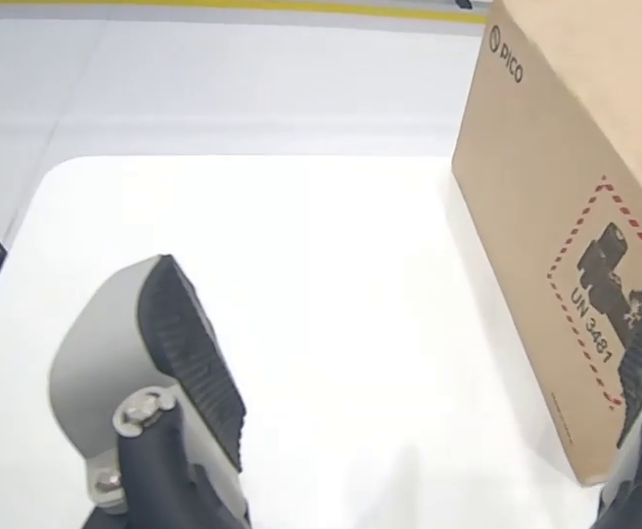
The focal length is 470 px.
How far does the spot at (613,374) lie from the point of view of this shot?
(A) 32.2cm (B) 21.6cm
B

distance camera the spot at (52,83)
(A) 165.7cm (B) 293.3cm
A

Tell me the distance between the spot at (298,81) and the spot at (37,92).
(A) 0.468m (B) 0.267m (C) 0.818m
C

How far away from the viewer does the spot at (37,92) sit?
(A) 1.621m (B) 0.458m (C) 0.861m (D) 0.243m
A

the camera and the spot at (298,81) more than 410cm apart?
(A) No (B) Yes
A

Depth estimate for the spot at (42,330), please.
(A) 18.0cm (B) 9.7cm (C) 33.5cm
C

